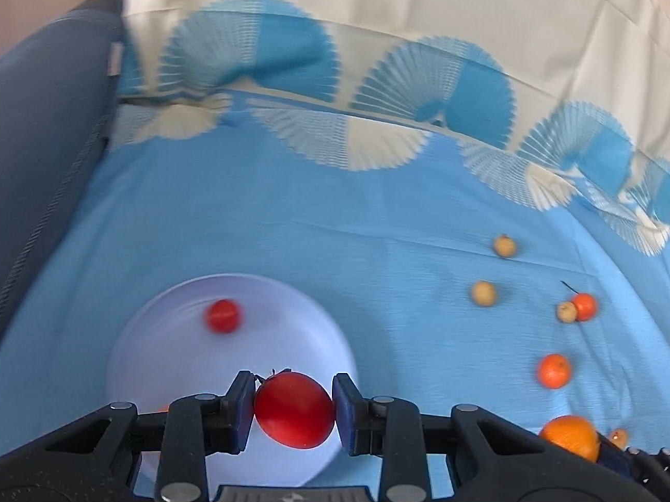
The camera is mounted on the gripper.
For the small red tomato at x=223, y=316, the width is 0.03 m.
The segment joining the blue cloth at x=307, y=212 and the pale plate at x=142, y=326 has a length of 0.22 m.
